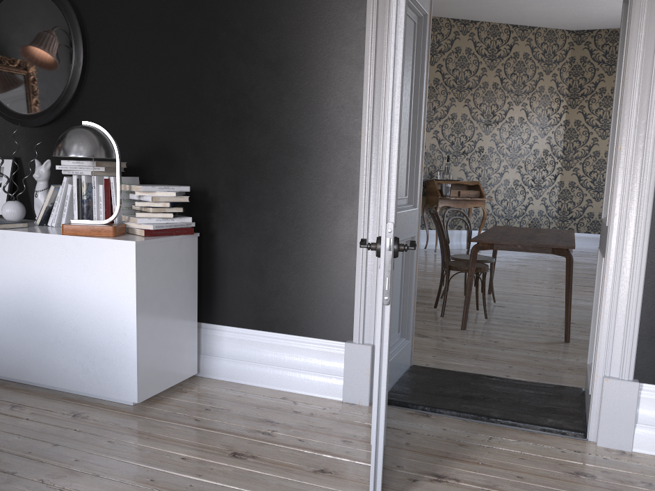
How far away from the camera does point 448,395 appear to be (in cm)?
348

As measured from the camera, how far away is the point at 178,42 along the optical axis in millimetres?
3610

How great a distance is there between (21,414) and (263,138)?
1904 millimetres

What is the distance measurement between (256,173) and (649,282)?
208 centimetres

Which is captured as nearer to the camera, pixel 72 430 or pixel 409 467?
pixel 409 467

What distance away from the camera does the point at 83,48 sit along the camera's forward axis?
3.82 m

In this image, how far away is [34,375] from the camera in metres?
3.40

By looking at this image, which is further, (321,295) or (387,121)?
(321,295)

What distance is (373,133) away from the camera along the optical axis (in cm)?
322

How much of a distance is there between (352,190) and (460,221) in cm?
801

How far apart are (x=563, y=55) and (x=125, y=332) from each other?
1024 cm

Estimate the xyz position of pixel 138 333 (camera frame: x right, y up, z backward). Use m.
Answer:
(-0.96, -0.45, -3.12)

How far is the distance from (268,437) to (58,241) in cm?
150

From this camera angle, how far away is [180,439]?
285 centimetres

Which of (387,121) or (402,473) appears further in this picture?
(402,473)

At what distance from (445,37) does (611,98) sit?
3172mm

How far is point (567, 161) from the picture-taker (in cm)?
1128

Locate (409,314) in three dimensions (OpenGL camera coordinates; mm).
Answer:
(523, -435, -3898)

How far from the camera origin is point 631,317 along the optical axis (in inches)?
112

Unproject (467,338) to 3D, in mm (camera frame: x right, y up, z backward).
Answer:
(1109, -735, -4856)

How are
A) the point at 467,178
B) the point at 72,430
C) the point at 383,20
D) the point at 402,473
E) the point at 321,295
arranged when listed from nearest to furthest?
the point at 402,473
the point at 72,430
the point at 383,20
the point at 321,295
the point at 467,178

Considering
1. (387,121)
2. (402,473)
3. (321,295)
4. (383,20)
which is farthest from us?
(321,295)

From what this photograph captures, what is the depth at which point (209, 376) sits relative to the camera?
3.71 meters
